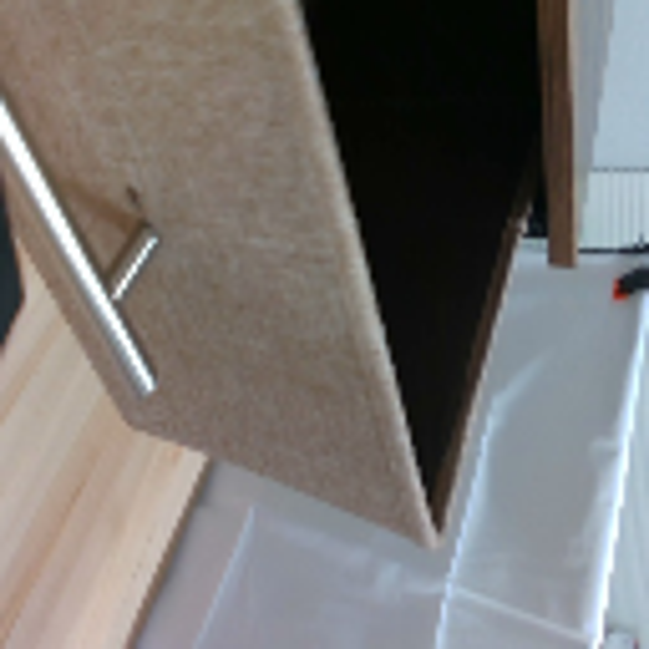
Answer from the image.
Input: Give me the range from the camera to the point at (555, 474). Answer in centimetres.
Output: 67.3
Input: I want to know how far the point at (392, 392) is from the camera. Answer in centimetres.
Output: 23.4
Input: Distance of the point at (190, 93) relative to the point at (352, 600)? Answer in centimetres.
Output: 53.2
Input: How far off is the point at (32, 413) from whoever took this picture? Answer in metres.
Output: 0.581
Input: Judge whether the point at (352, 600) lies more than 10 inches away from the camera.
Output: yep
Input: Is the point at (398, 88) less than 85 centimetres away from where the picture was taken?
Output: yep
